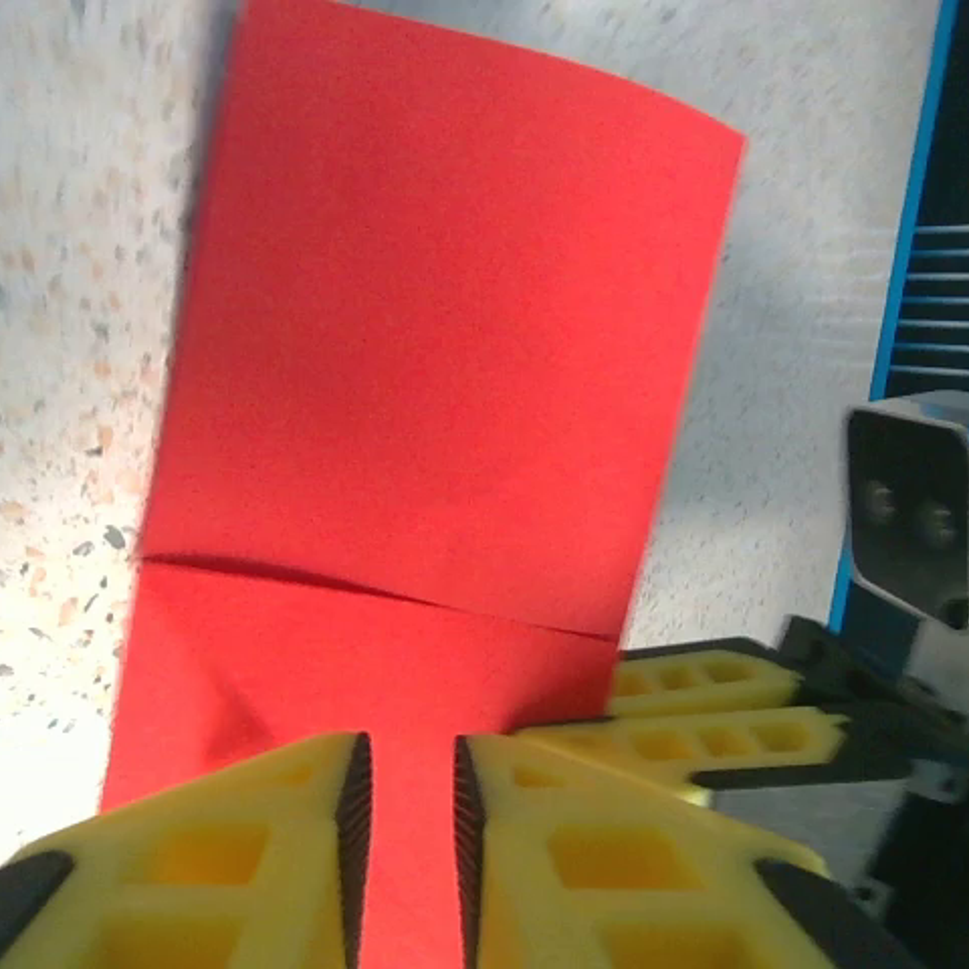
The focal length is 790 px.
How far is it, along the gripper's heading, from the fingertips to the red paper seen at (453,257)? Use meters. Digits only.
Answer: 0.08
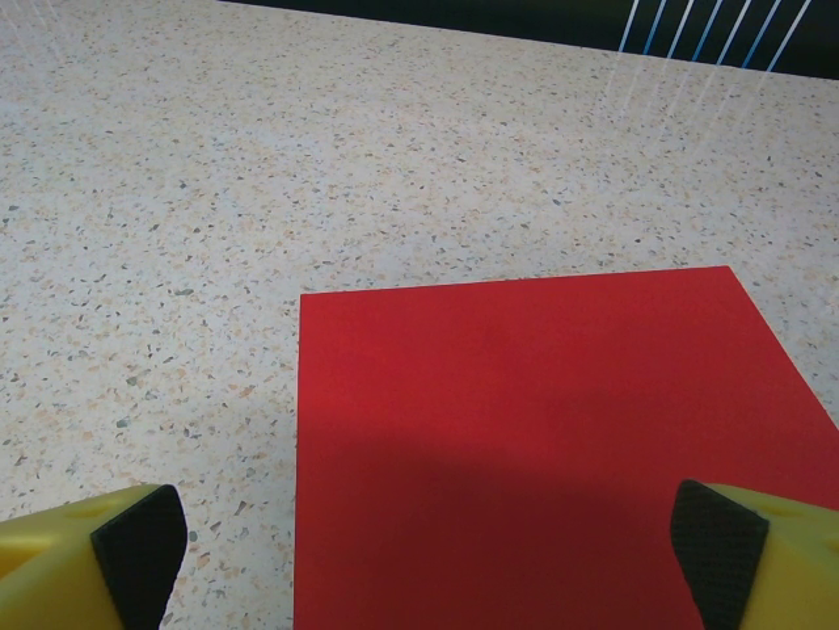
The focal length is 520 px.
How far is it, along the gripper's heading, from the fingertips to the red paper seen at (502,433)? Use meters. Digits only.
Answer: 0.08
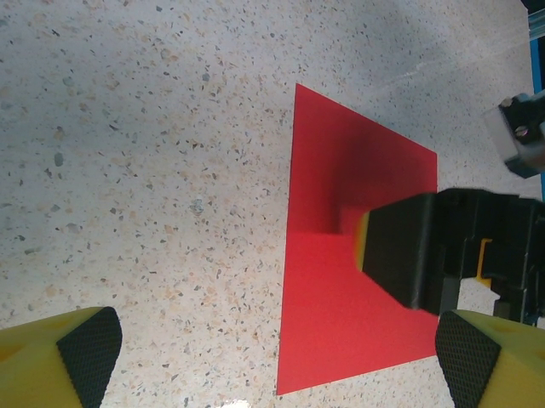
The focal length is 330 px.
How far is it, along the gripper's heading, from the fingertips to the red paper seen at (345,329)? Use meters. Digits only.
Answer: 0.10
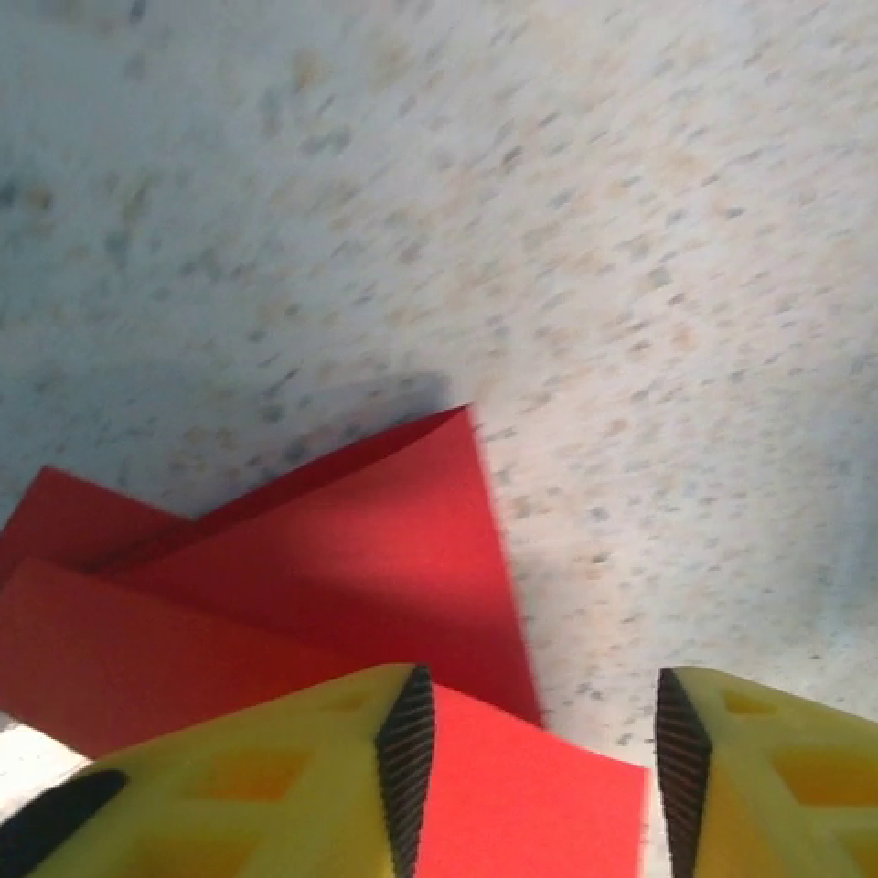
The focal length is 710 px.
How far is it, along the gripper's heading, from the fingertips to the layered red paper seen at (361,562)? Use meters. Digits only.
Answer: 0.02
